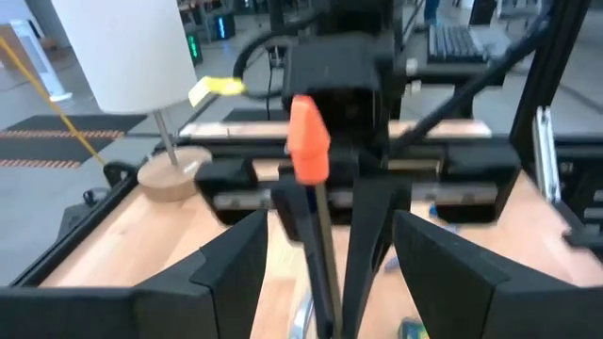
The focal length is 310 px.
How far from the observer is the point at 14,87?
4414mm

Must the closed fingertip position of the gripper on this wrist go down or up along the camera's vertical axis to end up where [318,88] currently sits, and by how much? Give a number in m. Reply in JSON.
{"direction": "up", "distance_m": 0.059}

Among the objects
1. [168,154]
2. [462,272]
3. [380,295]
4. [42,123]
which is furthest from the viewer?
[42,123]

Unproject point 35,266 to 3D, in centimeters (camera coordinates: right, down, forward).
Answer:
(-36.6, 12.9, 41.2)

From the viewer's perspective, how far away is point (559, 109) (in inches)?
101.51

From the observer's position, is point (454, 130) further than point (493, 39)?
No

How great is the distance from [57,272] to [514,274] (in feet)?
1.791

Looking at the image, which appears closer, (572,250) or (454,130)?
(572,250)

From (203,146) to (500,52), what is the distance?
2.832 ft

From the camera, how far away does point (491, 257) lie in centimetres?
7.0

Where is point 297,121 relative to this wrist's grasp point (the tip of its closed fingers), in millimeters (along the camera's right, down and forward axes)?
(-12, -34, -17)

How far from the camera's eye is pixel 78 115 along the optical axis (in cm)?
349.4

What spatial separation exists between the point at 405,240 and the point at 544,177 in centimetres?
53.1

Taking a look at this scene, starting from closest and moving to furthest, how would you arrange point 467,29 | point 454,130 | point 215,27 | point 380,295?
point 380,295 < point 454,130 < point 467,29 < point 215,27

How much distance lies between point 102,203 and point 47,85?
4609 millimetres

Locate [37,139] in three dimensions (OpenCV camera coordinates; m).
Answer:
(-2.660, -0.325, 3.012)

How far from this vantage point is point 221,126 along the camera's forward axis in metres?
0.784

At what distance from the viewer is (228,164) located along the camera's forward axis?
0.625 feet

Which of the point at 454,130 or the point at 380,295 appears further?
the point at 454,130

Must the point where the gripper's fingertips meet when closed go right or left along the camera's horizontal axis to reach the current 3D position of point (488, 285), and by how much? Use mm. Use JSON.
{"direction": "right", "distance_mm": 26}

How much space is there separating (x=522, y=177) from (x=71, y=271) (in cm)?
72.9

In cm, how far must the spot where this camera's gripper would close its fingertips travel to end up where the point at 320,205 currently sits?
4.5

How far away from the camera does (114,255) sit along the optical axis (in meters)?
0.445

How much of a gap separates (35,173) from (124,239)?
8.978 feet

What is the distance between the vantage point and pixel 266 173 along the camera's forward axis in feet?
1.960

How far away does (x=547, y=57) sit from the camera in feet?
1.509

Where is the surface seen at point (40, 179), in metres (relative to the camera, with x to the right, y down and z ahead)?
(-2.060, 0.055, 2.367)
